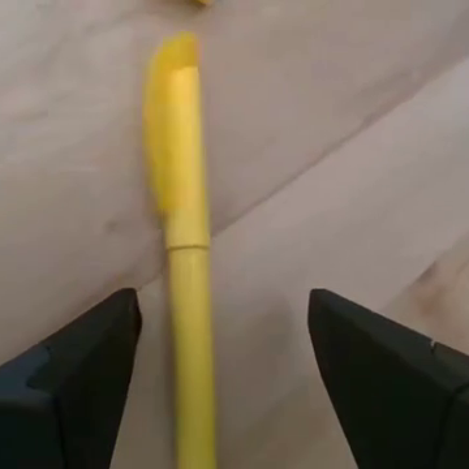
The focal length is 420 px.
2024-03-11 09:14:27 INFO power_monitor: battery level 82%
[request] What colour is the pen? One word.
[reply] Yellow
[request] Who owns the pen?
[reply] Can't tell from the photo.
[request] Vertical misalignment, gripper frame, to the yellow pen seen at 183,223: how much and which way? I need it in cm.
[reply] up: 2.3 cm
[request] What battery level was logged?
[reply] The logged battery level was 82%.
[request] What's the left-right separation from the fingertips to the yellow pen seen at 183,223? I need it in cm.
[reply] left: 1.1 cm
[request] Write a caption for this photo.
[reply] A capped yellow pen lies between two dark gripper fingers.
